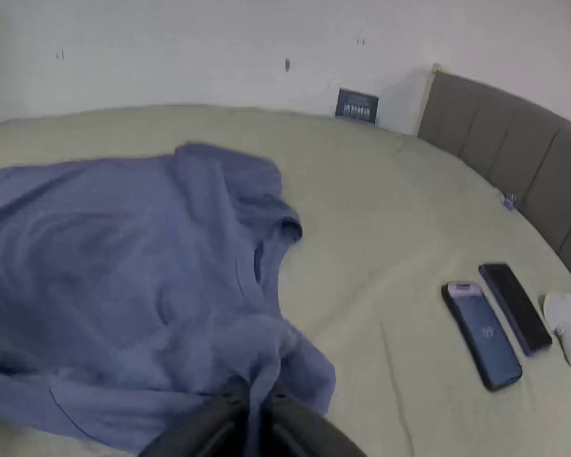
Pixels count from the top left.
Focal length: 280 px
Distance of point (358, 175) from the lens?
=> About 54.3 centimetres
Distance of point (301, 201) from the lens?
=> About 42.5 centimetres
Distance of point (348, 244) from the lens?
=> About 35.7 centimetres
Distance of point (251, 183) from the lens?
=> About 39.0 centimetres
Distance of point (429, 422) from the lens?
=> About 18.4 centimetres
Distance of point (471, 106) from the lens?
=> About 72.8 centimetres
